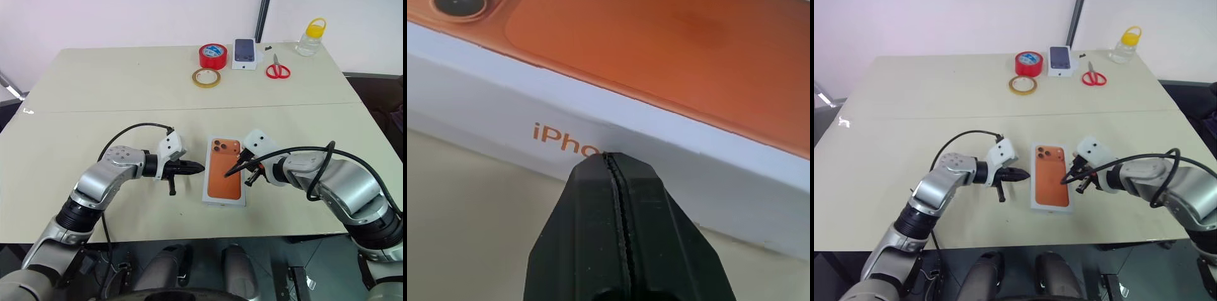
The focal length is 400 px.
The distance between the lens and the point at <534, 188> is 12.0 centimetres.
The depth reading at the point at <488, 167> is 12.1 centimetres.
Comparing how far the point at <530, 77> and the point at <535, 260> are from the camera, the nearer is the point at <535, 260>.
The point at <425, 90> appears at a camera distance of 9.6 centimetres.
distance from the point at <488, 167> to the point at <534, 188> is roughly 1.6 centimetres
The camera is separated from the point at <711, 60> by 10.4 centimetres.
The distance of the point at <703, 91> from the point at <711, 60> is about 1.2 centimetres.
